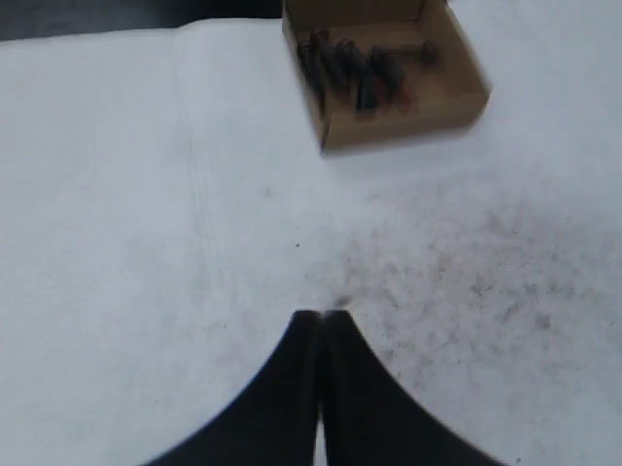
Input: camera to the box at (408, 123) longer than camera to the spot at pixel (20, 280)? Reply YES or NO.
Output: YES.
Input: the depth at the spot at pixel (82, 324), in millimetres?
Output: Around 352 mm.
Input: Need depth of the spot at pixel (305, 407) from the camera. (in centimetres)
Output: I'd say 7.6 cm.
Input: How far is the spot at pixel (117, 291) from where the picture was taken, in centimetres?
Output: Close to 36.7 cm.
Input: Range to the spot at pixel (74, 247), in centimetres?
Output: Estimated at 38.1 cm.
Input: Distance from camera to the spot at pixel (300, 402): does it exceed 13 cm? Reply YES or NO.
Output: NO.
